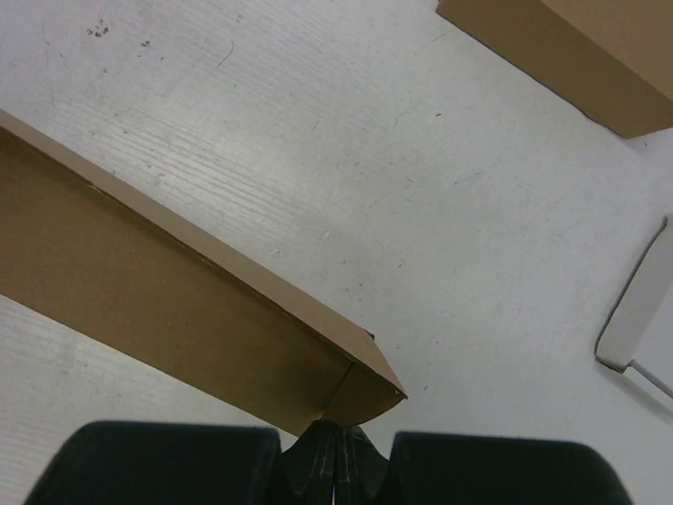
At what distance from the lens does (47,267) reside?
0.480ft

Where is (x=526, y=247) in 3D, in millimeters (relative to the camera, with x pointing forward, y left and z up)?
(288, -134, 2)

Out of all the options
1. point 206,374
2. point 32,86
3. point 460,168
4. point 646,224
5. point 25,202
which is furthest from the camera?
point 646,224

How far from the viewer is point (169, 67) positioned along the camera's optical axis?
242mm

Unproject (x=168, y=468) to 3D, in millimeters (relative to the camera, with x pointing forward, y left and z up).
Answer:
(34, 14, -18)

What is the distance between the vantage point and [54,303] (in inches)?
5.93

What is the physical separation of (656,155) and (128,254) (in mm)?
370

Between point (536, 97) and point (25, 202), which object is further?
point (536, 97)

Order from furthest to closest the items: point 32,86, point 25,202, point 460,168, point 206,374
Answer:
point 460,168 > point 32,86 > point 206,374 > point 25,202

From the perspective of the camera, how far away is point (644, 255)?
0.31 m

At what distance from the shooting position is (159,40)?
241 millimetres

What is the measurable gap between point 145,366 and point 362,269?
0.14 meters

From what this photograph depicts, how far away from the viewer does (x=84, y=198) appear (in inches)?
5.56

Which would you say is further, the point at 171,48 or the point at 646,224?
the point at 646,224

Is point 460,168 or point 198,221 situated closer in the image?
point 198,221

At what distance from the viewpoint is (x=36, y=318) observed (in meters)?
0.22

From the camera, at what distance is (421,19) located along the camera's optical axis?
276 millimetres

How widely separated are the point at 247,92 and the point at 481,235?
0.18m

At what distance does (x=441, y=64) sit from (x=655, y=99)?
0.462ft

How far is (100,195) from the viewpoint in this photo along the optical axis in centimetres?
14.1

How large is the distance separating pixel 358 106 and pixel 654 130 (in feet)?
0.69

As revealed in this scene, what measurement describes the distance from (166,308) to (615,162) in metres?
0.33

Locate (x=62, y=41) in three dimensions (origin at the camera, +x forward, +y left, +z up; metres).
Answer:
(0.230, 0.153, 0.118)
